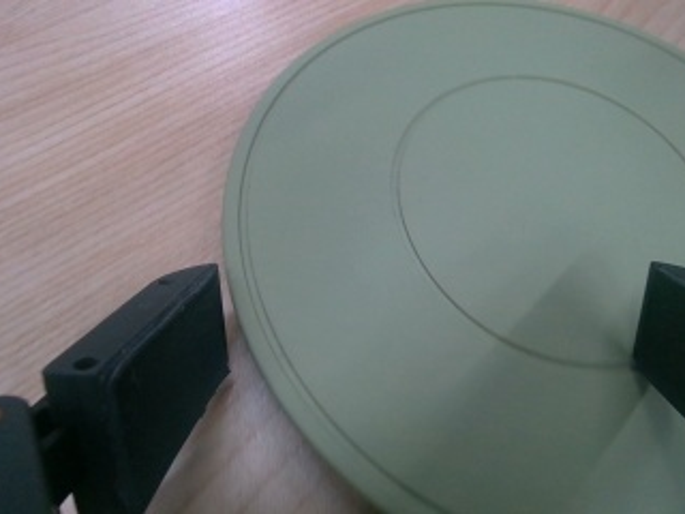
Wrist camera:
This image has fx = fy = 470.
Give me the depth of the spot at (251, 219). 0.098 m
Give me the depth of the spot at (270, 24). 0.154 m
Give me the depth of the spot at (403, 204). 0.101 m
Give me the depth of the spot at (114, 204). 0.121 m
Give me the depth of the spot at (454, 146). 0.110 m
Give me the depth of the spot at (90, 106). 0.134 m
